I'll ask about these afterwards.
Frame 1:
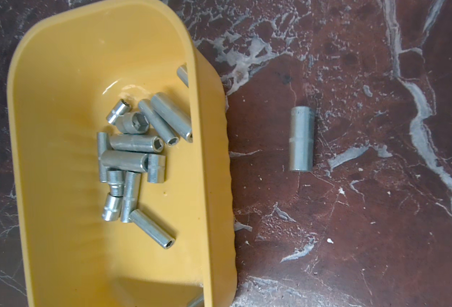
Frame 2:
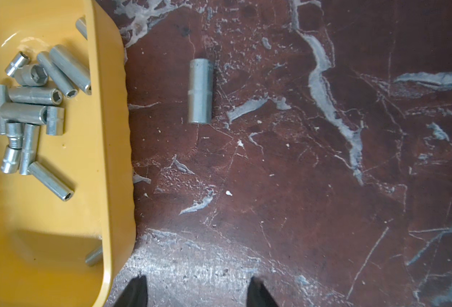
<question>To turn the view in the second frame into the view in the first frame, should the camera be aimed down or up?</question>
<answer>up</answer>
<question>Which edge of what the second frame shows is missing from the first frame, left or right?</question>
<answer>right</answer>
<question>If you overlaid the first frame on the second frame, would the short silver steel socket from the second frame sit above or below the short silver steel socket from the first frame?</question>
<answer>above</answer>
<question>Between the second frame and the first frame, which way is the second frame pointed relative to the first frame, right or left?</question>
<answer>right</answer>
